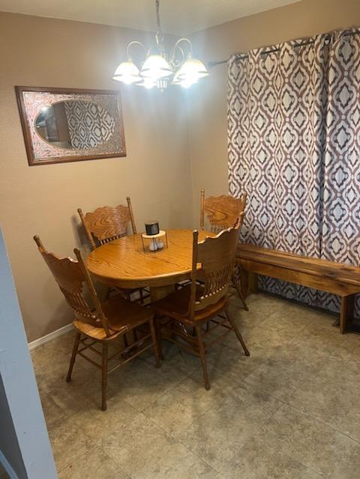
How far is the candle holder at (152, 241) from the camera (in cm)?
254.7
